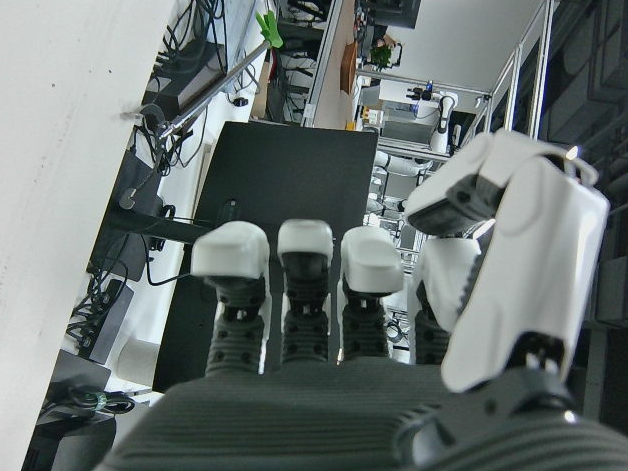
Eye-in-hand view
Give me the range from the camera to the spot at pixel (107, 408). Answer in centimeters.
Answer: 74 cm
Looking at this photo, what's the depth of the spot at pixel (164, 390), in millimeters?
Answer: 794 mm
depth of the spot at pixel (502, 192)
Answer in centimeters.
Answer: 11 cm
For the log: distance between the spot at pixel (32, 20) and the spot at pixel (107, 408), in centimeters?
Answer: 57 cm
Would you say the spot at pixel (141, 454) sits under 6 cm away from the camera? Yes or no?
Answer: No
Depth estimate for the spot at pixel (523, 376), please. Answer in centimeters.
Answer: 8 cm
